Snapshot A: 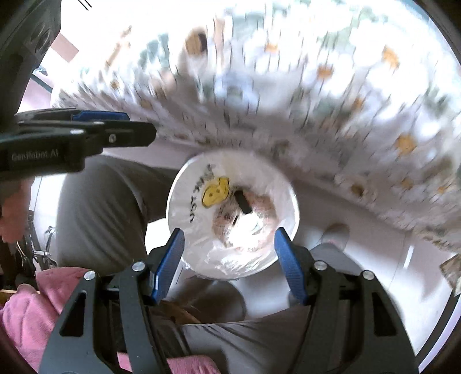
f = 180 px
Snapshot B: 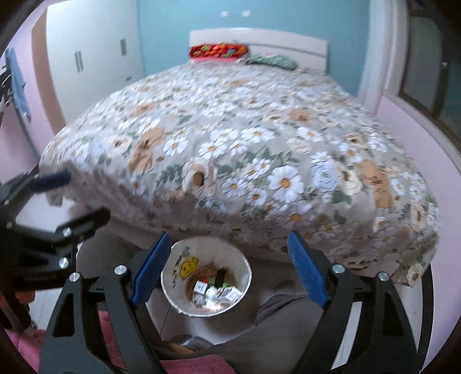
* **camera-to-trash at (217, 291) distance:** 23.1 in
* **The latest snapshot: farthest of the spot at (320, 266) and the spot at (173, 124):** The spot at (173, 124)
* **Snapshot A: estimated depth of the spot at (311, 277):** 2.8 in
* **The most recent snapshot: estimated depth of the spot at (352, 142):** 18.4 in
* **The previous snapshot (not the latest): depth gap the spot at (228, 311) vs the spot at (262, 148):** 5.5 in
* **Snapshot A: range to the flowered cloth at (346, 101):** 4.1 in
